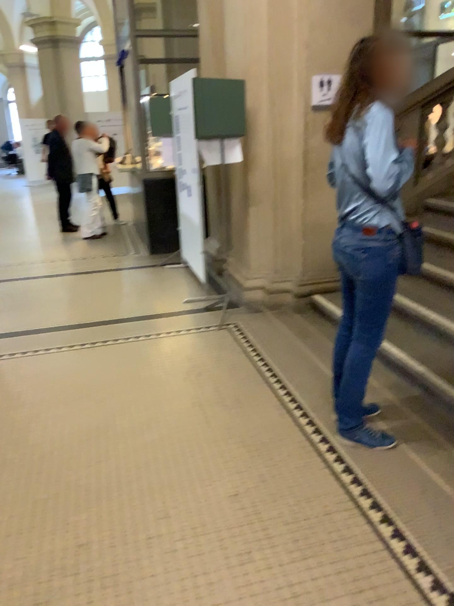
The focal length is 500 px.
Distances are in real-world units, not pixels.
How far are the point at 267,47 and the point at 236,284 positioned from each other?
192 cm

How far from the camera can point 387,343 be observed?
318cm

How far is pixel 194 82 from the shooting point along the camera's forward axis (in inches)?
142

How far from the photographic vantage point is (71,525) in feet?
6.55

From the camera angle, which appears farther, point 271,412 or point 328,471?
point 271,412

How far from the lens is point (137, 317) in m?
4.21

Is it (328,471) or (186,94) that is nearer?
(328,471)

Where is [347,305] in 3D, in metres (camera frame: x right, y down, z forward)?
(0.56, 0.02, 2.33)

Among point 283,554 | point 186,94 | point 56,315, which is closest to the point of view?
point 283,554

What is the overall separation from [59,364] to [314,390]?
68.8 inches

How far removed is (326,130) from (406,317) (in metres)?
1.72

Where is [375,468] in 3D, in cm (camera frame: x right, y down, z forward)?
(67, 76, 226)

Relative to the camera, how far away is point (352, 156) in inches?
80.6

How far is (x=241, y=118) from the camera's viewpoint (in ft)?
12.6

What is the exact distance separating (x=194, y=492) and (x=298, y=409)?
2.80ft

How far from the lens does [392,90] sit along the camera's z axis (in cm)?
212

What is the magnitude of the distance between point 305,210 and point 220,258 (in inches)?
41.6

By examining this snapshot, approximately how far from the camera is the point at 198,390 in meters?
3.02

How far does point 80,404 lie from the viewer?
114 inches

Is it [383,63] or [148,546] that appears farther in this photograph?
[383,63]

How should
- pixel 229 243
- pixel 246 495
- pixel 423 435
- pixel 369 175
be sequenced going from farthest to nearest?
pixel 229 243, pixel 423 435, pixel 246 495, pixel 369 175

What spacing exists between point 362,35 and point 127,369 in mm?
2956

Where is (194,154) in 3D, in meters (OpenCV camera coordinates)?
(-0.27, -1.17, 3.96)
